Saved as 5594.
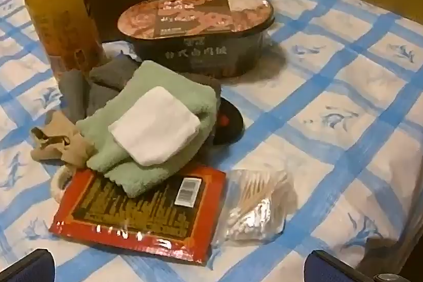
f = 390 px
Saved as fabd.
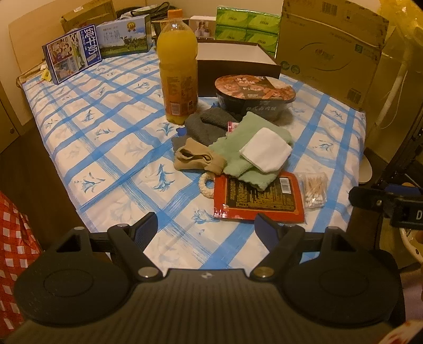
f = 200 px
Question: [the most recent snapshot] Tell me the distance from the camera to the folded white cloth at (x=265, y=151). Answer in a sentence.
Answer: The z-distance from the camera to the folded white cloth at (x=265, y=151) is 34 centimeters.

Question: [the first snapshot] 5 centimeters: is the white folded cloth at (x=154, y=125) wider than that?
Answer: yes

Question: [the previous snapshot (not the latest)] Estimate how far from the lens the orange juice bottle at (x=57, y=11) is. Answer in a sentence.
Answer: The orange juice bottle at (x=57, y=11) has a depth from the camera of 47 centimeters.

